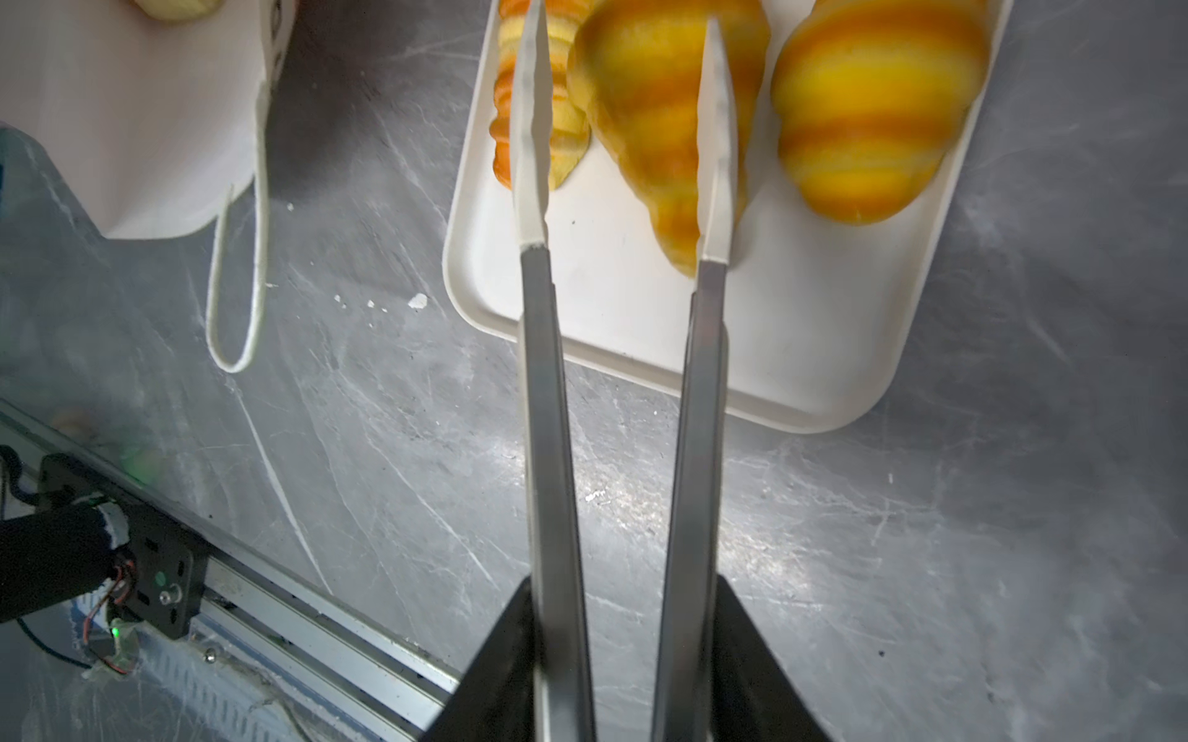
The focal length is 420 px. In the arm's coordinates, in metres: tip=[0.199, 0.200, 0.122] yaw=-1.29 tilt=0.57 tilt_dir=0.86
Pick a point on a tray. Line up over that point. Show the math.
Tray: pixel (803, 359)
Where the gripper would land: (616, 595)
Gap right in the image ≈ 0.048 m
Gap up in the image ≈ 0.051 m
Image right, in the arm's axes = (cos(yaw), sin(yaw)) = (cos(-1.29), sin(-1.29)) = (0.277, -0.961)
Image up, in the arm's axes = (-sin(yaw), cos(yaw)) = (0.961, 0.277)
Move = gap right × image right + gap up × image up = 0.048 × (0.277, -0.961) + 0.051 × (0.961, 0.277) = (0.062, -0.032) m
New position = tip + move = (0.199, 0.200) + (0.062, -0.032) = (0.261, 0.168) m
Length of the move = √(0.062² + (-0.032)²) = 0.070 m
Lined up before moving (within 0.02 m)? 0.070 ≥ 0.02, so no
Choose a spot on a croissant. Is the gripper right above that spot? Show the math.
Croissant: pixel (662, 96)
Where the gripper would land: (616, 595)
Gap right in the image ≈ -0.004 m
Gap up in the image ≈ 0.143 m
Image right, in the arm's axes = (cos(yaw), sin(yaw)) = (cos(-1.29), sin(-1.29)) = (0.277, -0.961)
Image up, in the arm's axes = (-sin(yaw), cos(yaw)) = (0.961, 0.277)
Move = gap right × image right + gap up × image up = -0.004 × (0.277, -0.961) + 0.143 × (0.961, 0.277) = (0.136, 0.043) m
New position = tip + move = (0.199, 0.200) + (0.136, 0.043) = (0.335, 0.243) m
Length of the move = √(0.136² + 0.043²) = 0.143 m
Lined up (within 0.02 m)? 0.143 ≥ 0.02, so no
